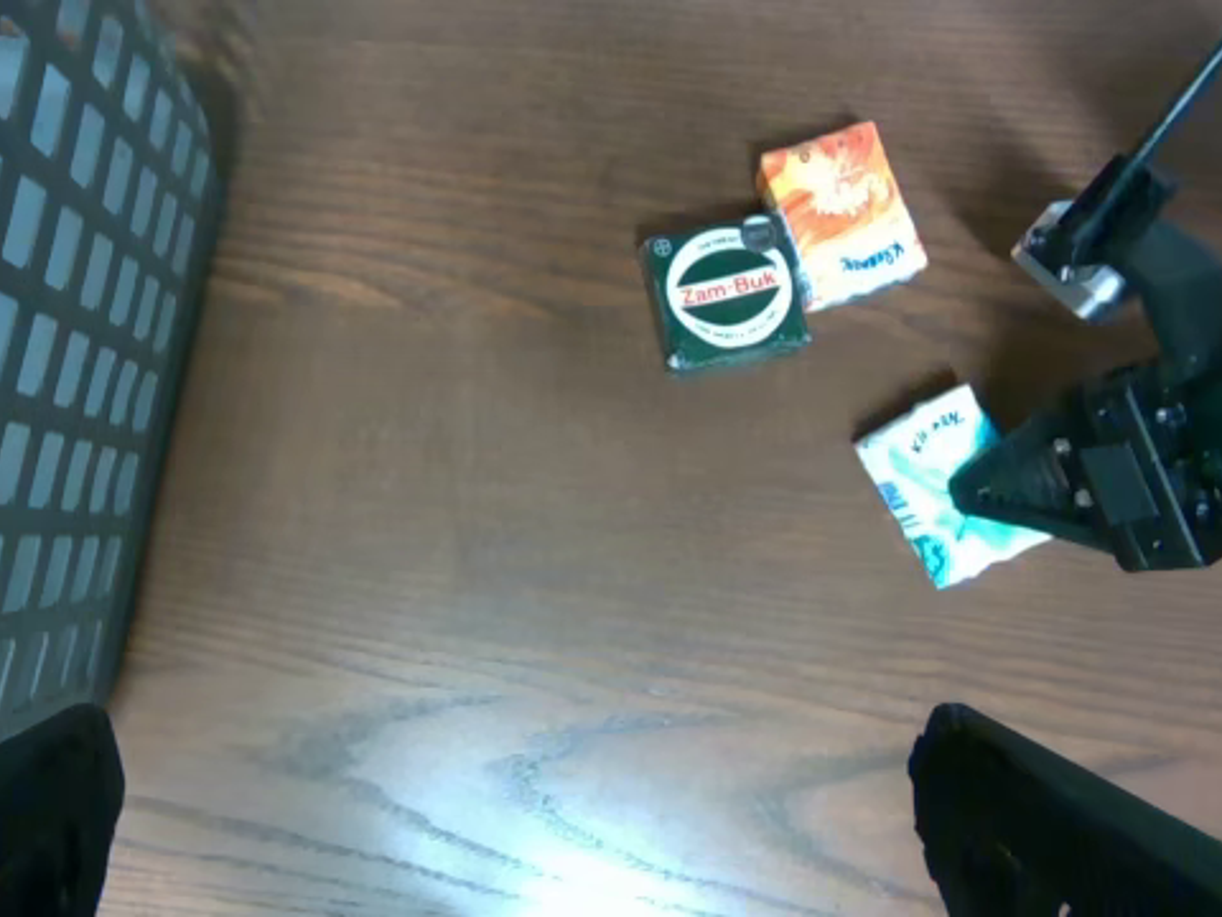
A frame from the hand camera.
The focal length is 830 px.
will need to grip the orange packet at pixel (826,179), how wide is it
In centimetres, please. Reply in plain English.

Side to side, the width of the orange packet at pixel (826,179) is about 4.9 centimeters.

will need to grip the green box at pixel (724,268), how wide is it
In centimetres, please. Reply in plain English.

Side to side, the width of the green box at pixel (724,268) is about 6.6 centimeters.

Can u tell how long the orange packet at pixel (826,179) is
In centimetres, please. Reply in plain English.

The longest side of the orange packet at pixel (826,179) is approximately 7.5 centimeters.

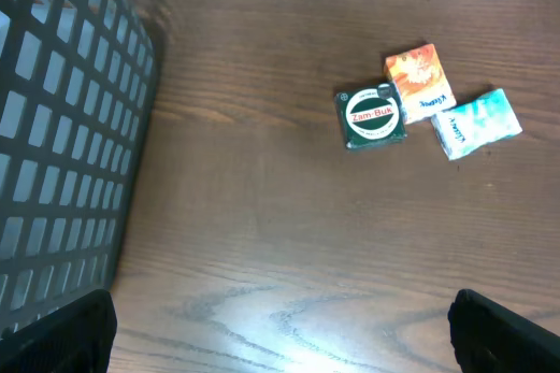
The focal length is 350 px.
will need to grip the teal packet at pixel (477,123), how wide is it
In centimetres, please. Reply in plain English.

Side to side, the width of the teal packet at pixel (477,123) is about 4.4 centimeters.

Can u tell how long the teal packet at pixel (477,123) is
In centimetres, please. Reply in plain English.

The longest side of the teal packet at pixel (477,123) is approximately 7.7 centimeters.

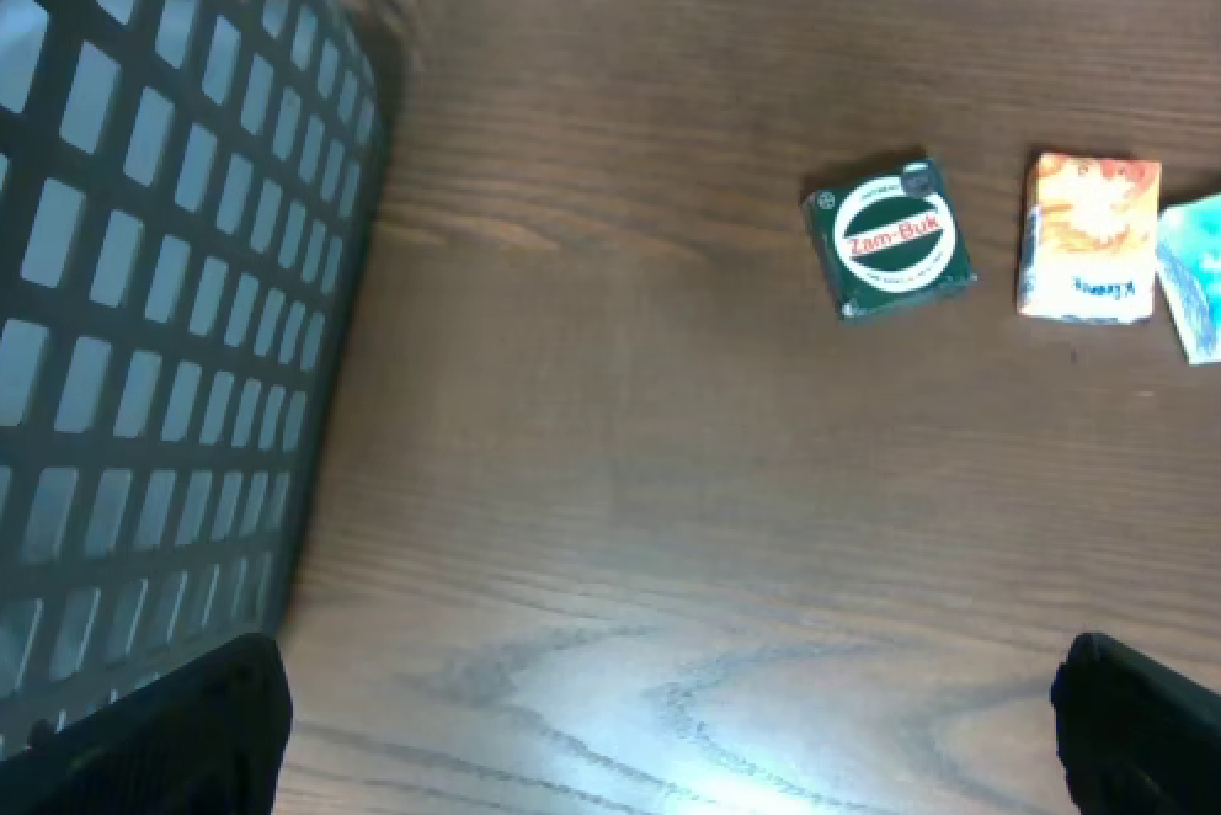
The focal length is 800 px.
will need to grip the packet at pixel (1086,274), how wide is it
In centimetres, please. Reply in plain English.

Side to side, the width of the packet at pixel (1086,274) is about 5.7 centimeters.

